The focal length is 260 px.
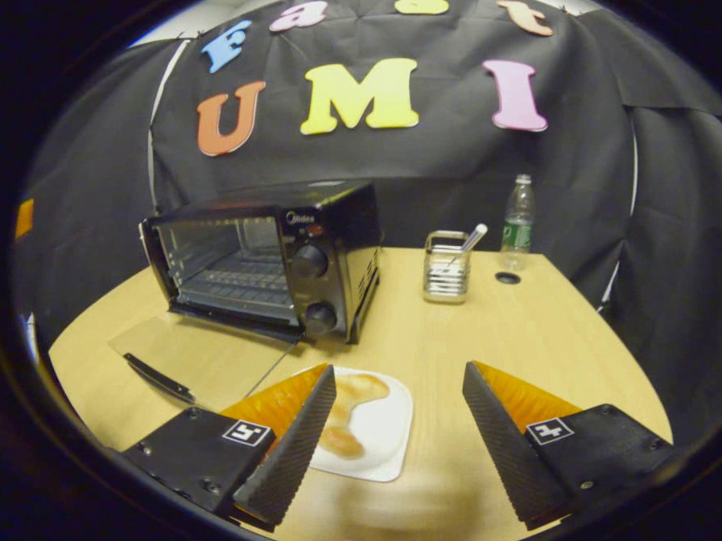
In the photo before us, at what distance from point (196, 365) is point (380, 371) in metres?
0.26

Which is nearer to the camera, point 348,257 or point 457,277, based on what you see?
point 348,257

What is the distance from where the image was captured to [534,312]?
331 mm

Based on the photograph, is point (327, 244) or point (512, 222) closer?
point (327, 244)

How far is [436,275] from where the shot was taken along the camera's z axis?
0.40 meters

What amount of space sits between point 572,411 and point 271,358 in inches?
12.79

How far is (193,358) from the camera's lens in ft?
0.98

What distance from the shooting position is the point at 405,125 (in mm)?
623

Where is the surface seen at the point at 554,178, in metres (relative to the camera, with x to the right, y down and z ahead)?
(0.539, -0.302, 0.540)

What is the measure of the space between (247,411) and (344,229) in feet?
0.72

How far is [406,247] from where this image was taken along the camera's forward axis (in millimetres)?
739

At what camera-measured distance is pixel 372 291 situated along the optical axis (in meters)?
0.45

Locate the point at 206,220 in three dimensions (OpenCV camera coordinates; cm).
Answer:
(-19.6, -6.9, 27.7)

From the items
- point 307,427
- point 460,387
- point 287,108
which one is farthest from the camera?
point 287,108

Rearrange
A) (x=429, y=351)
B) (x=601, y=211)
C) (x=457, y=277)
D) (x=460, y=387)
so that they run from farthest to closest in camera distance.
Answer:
(x=601, y=211) → (x=457, y=277) → (x=429, y=351) → (x=460, y=387)

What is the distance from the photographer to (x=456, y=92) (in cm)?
53.5

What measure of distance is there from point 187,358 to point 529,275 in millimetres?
629

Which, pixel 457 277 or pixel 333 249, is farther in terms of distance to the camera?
pixel 457 277

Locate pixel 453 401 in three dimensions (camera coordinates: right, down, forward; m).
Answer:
(0.089, 0.152, 0.219)

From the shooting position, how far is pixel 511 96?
1.576 feet

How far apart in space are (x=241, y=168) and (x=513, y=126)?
33.83 inches

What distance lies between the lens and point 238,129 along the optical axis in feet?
2.32

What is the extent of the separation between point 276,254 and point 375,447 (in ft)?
1.37
